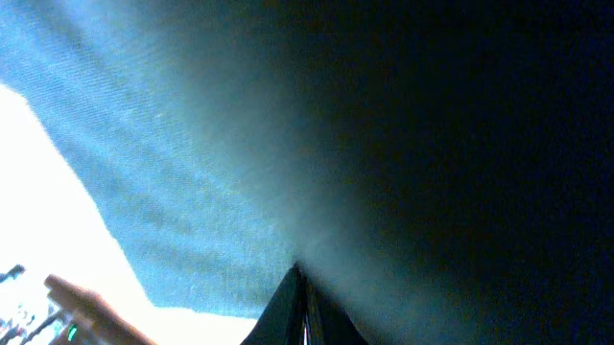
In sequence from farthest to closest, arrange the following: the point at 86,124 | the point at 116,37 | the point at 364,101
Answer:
1. the point at 86,124
2. the point at 116,37
3. the point at 364,101

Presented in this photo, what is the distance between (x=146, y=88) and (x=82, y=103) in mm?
38

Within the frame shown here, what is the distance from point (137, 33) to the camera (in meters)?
0.101

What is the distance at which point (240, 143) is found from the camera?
0.346ft

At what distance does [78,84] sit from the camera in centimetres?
12.3

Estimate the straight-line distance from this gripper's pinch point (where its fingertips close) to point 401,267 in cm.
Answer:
3.3

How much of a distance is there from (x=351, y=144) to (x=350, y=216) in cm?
2.5

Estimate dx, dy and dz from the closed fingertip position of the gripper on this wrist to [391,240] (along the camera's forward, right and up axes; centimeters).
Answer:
(0.5, 2.8, 1.3)

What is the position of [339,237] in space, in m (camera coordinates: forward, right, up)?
(0.105, 0.012, -0.022)

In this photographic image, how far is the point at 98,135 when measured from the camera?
131 millimetres

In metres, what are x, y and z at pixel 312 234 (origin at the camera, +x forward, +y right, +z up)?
(0.109, 0.003, -0.022)

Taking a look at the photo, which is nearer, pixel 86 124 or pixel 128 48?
pixel 128 48

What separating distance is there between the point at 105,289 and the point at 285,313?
1.163 ft

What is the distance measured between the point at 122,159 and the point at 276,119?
0.080 m

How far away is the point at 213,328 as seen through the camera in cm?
21.4

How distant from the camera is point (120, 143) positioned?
129 millimetres

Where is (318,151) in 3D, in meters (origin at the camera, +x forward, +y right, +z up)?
(0.095, 0.004, 0.006)

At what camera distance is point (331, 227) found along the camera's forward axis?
0.105 metres

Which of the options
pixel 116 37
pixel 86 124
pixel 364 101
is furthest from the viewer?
pixel 86 124

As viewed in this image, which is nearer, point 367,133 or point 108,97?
point 367,133

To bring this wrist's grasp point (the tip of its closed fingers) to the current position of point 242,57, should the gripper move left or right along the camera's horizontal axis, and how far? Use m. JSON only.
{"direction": "left", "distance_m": 0.018}

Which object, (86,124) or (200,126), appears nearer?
(200,126)

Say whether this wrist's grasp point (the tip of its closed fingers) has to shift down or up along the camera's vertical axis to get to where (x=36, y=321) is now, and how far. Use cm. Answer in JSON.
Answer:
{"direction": "down", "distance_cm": 16.5}

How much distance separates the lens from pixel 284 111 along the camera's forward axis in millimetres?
93

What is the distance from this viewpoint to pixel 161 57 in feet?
0.333

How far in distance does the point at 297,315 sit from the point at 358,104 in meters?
0.055

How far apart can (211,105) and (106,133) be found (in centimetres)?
5.8
